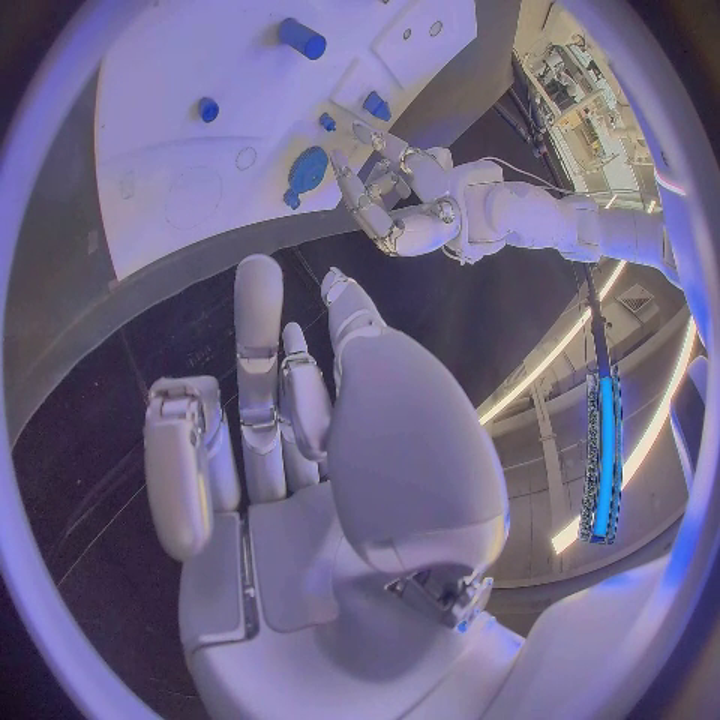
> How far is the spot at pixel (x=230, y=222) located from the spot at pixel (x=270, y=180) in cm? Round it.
7 cm.
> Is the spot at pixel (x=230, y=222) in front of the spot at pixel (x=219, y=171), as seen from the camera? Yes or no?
No.
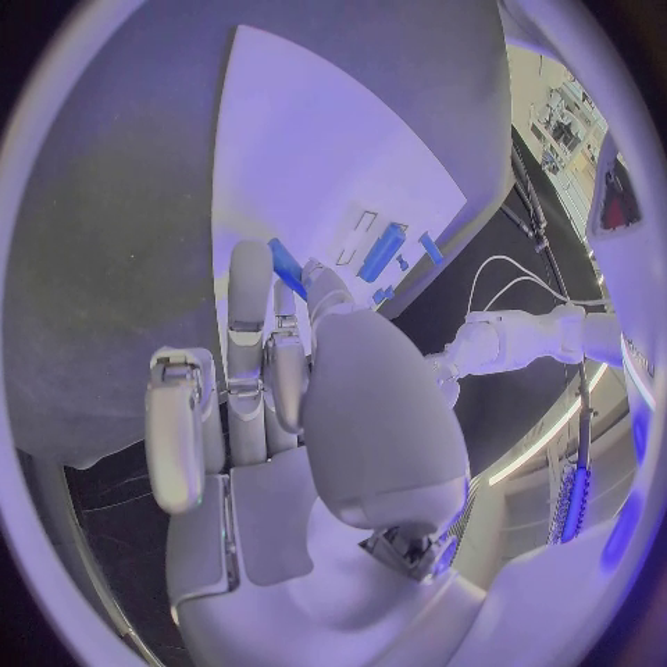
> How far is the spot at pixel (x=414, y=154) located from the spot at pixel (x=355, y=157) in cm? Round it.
7 cm.
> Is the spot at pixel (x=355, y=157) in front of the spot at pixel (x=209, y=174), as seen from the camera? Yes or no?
No.
